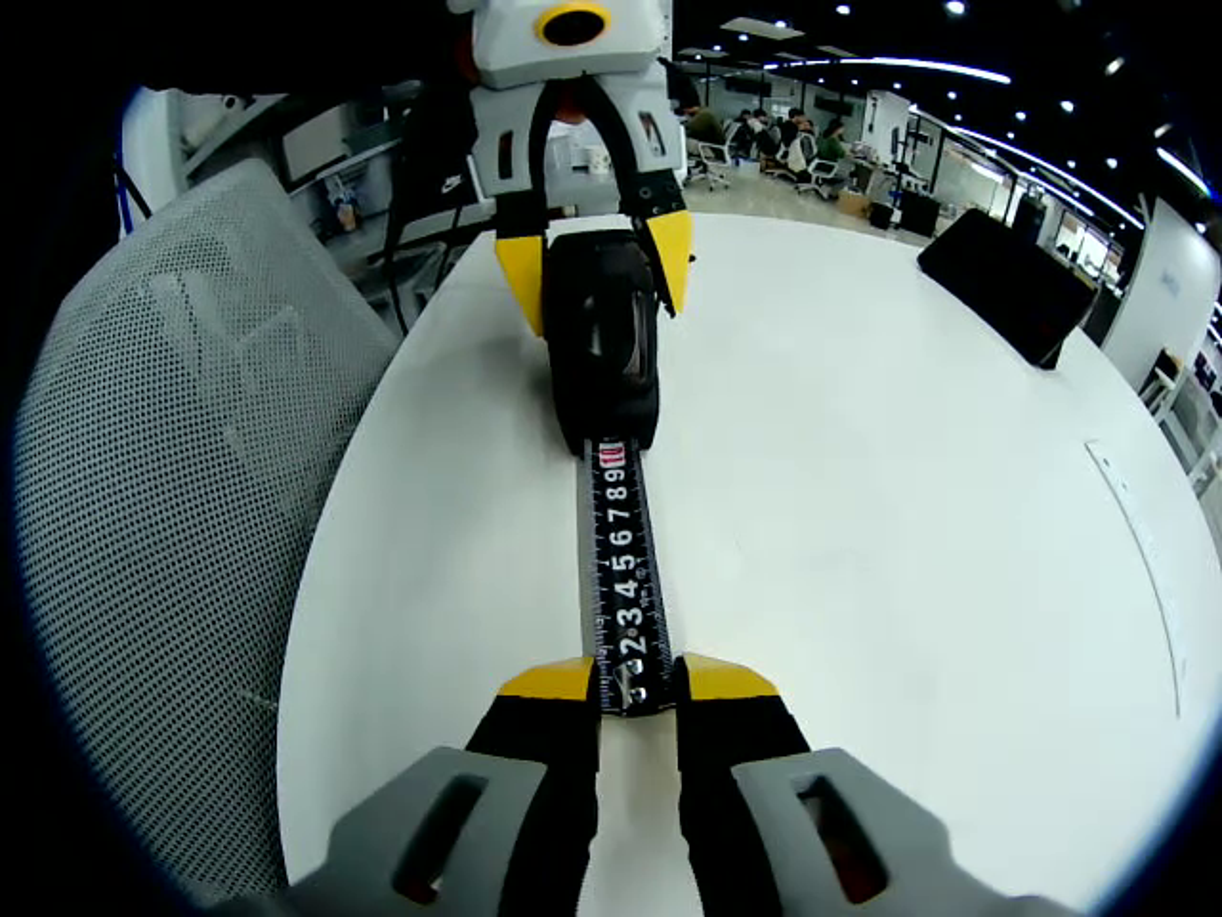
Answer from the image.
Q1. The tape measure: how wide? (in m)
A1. 0.02

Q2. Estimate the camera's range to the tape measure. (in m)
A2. 0.11

